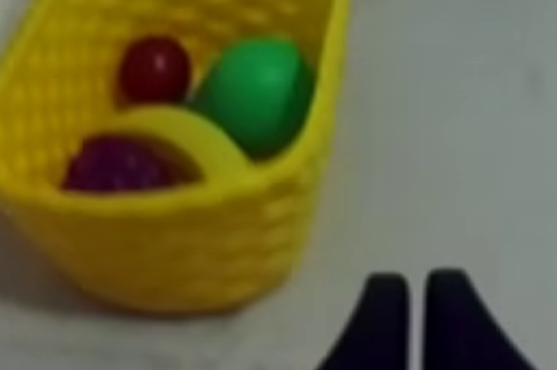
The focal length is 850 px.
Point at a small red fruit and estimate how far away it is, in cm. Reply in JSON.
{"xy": [155, 72], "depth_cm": 50.0}
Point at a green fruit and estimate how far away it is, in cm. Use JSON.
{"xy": [255, 90], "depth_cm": 46.0}
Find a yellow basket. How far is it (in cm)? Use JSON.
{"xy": [186, 249], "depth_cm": 35.8}
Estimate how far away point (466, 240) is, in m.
0.45
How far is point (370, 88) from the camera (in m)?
0.55
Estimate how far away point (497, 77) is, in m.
0.55
